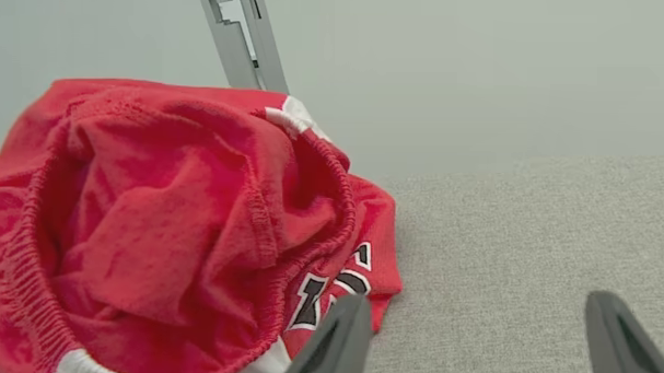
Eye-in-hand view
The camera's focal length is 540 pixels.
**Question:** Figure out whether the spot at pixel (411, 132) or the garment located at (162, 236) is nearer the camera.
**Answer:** the garment located at (162, 236)

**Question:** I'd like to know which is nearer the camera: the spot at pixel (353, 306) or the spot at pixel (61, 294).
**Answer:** the spot at pixel (353, 306)

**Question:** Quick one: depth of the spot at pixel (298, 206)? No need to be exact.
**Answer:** approximately 0.27 m

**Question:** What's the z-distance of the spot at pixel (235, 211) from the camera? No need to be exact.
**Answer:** approximately 0.23 m

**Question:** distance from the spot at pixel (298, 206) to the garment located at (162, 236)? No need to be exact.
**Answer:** approximately 0.07 m

